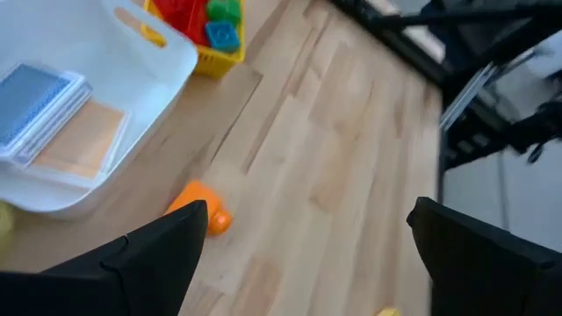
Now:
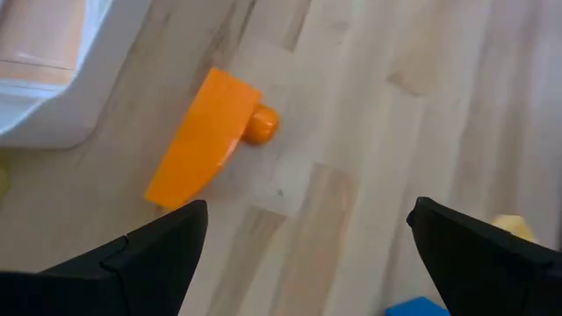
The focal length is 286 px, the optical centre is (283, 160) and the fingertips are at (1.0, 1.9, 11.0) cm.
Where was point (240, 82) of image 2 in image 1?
[210, 190]
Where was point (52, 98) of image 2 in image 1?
[94, 188]
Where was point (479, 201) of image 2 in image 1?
[369, 297]
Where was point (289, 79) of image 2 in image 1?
[241, 192]
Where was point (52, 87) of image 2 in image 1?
[78, 177]
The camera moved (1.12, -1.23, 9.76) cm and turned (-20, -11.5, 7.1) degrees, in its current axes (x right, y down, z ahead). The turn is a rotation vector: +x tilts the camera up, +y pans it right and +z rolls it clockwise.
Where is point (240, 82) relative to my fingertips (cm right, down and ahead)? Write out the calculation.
Match in image 1: (210, 190)
Lens distortion: small
With the camera's turn undone = (210, 190) rotated by (20, 11.5, -7.1) degrees = (266, 94)
Disparity in x = 266 - 240 = 26 px
Pixels from centre = 266 - 283 = -17 px
Depth = (focal length * move right - pixels from centre * move ahead) / disparity = (286 * 1.12 - (-17) * 9.76) / 26 = (320.32 - (-165.92)) / 26 = 486.24 / 26 = 18.7 cm
Right of the camera = (x - centre x) * depth / focal length = (240 - 283) * 18.7 / 286 = -2.8 cm
Down from the camera = (y - centre y) * depth / focal length = (82 - 160) * 18.7 / 286 = -5.1 cm
Offset = (right, down, depth) - fingertips = (-2.8, -5.1, 18.7) - (1.0, 1.9, 11.0) = (-3.8, -7.0, 7.7) cm
Between the fingers? no
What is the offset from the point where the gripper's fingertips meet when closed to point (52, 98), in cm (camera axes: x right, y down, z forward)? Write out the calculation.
Match in image 1: (94, 188)
Lens distortion: small
With the camera's turn undone = (94, 188) rotated by (20, 11.5, -7.1) degrees = (164, 107)
Disparity in x = 164 - 52 = 112 px
Pixels from centre = 164 - 283 = -119 px
Depth = (focal length * move right - pixels from centre * move ahead) / disparity = (286 * 1.12 - (-119) * 9.76) / 112 = (320.32 - (-1161.44)) / 112 = 1481.76 / 112 = 13.2 cm
Right of the camera ~ -10.9 cm
Down from the camera ~ -2.9 cm
Offset = (right, down, depth) - fingertips = (-10.9, -2.9, 13.2) - (1.0, 1.9, 11.0) = (-11.9, -4.8, 2.2) cm
Between the fingers? no
